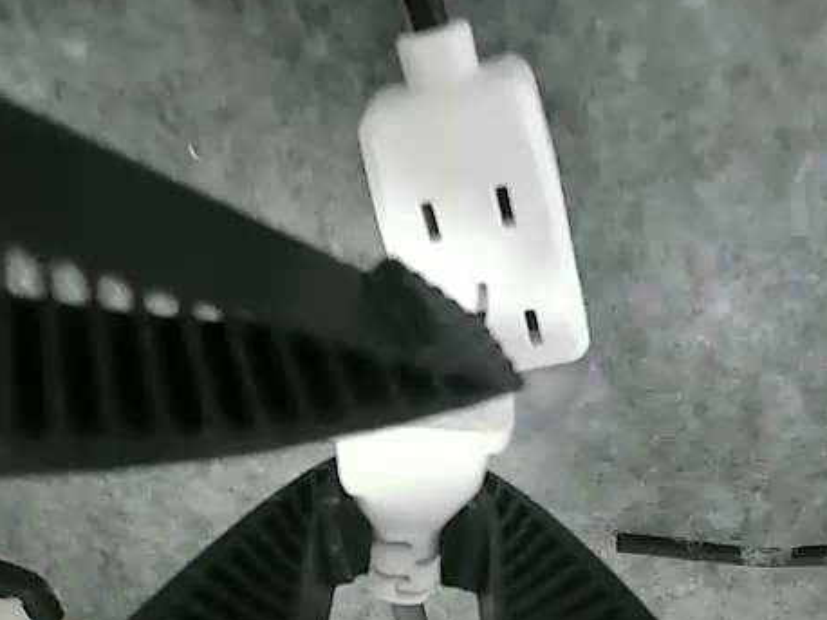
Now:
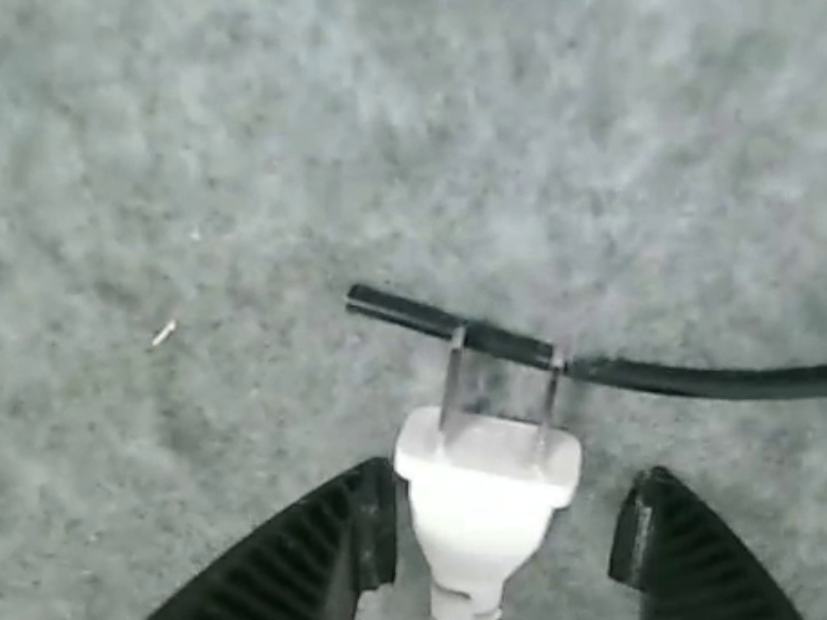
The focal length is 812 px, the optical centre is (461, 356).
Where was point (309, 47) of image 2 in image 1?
[576, 424]
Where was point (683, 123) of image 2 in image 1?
[802, 420]
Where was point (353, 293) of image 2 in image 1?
[617, 537]
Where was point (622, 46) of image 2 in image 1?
[758, 391]
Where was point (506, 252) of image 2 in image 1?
[706, 499]
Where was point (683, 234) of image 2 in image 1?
[814, 472]
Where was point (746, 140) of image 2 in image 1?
out of view
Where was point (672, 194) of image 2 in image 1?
[803, 454]
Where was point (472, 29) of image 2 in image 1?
[669, 399]
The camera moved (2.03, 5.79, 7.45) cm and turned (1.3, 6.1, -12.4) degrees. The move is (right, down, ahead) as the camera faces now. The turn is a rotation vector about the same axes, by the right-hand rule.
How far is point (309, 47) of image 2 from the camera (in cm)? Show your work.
In image 1: (576, 424)
Lens distortion: small
Corrected for the turn = (576, 424) rotated by (-1.3, -6.1, 12.4) degrees = (471, 456)
Shift in y = 456 − 47 = 409 px
Pixels from centre = 456 − 356 = 100 px
Depth = (focal length × move down − pixels from centre × move ahead) ÷ shift = (812 × 5.79 − 100 × 7.45) ÷ 409 = (4701.48 − 745) ÷ 409 = 3956.48 ÷ 409 = 9.7 cm
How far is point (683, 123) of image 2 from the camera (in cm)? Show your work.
In image 1: (802, 420)
Lens distortion: small
Corrected for the turn = (802, 420) rotated by (-1.3, -6.1, 12.4) degrees = (683, 496)
Shift in y = 496 − 123 = 373 px
Pixels from centre = 496 − 356 = 140 px
Depth = (focal length × move down − pixels from centre × move ahead) ÷ shift = (812 × 5.79 − 140 × 7.45) ÷ 373 = (4701.48 − 1043) ÷ 373 = 3658.48 ÷ 373 = 9.8 cm
